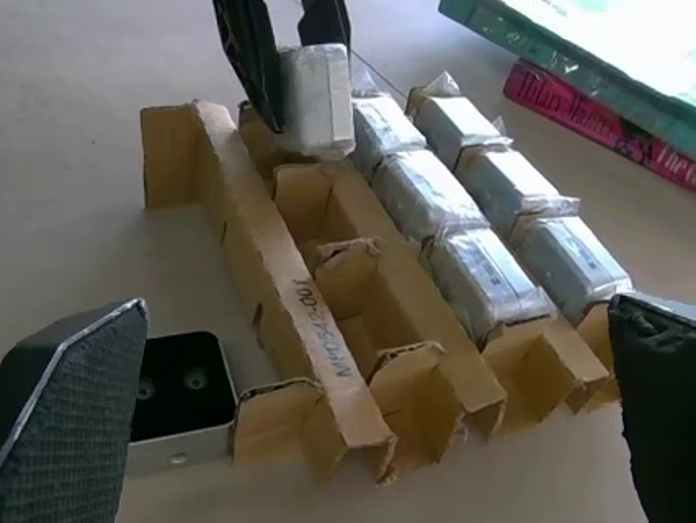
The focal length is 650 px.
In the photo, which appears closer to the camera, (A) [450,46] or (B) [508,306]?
(B) [508,306]

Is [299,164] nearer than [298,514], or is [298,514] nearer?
[298,514]

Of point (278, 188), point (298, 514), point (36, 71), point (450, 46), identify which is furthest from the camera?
point (450, 46)

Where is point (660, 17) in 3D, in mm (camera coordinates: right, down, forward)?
(205, -161, 436)

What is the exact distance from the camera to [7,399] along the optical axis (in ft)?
0.212

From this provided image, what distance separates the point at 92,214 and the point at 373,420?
0.537 ft

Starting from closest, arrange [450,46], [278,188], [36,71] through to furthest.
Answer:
[278,188] → [36,71] → [450,46]

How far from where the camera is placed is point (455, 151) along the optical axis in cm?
29.9

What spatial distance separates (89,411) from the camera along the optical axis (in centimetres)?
7.6

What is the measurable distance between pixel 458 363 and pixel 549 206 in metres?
0.091

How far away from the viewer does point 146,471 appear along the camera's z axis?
208 mm

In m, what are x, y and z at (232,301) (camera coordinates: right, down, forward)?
(-0.048, 0.017, 0.266)

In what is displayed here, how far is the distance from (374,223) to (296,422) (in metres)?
0.088

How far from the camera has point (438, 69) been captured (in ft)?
1.445

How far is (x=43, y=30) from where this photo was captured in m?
0.380

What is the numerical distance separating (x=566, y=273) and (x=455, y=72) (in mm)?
231

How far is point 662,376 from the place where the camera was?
8.4 cm

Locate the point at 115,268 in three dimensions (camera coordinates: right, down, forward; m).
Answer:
(-0.097, 0.003, 0.264)

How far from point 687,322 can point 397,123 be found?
0.216 metres

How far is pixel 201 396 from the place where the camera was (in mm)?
218

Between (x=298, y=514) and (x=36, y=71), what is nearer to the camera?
(x=298, y=514)

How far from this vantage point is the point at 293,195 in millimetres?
265

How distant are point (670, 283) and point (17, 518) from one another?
1.110ft
